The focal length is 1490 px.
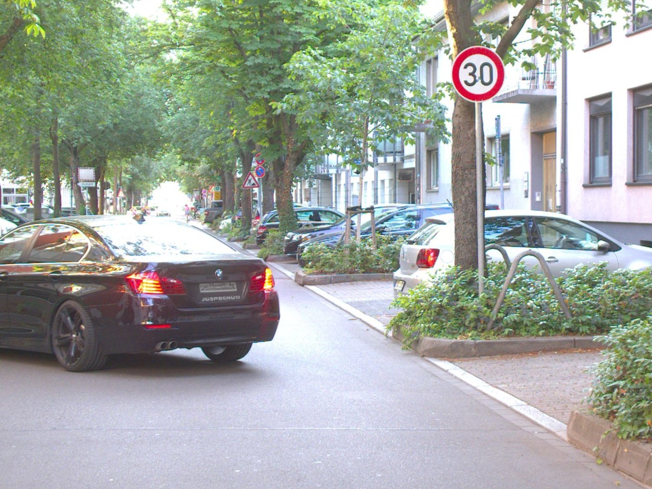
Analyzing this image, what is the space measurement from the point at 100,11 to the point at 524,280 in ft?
77.7

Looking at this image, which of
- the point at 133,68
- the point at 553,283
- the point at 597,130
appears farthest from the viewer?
the point at 133,68

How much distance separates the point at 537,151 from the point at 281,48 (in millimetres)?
7607

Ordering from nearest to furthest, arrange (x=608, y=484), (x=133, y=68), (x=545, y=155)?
(x=608, y=484), (x=545, y=155), (x=133, y=68)

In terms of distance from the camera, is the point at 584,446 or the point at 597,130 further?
the point at 597,130

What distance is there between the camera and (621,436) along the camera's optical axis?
8.75 meters

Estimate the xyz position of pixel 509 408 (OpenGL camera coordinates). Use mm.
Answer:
(1436, -1270, -11601)

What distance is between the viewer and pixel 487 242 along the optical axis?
16.5m

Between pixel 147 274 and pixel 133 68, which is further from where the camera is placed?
pixel 133 68

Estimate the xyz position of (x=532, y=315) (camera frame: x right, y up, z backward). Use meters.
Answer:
(2.17, -0.74, -15.53)

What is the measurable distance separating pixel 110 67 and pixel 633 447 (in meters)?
38.1

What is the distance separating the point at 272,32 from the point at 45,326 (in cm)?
2640

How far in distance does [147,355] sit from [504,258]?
6.58m

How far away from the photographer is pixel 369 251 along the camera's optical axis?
2935 centimetres

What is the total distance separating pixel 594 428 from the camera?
9418mm

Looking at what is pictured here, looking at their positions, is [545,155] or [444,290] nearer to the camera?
[444,290]

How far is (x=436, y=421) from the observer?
10.8 metres

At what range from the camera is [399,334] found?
17.7 meters

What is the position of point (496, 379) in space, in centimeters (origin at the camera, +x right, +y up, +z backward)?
(154, -120, -1337)

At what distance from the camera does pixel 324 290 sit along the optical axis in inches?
1075

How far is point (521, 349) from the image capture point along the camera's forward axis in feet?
49.2

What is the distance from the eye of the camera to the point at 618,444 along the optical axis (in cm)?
882

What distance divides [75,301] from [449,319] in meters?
4.28
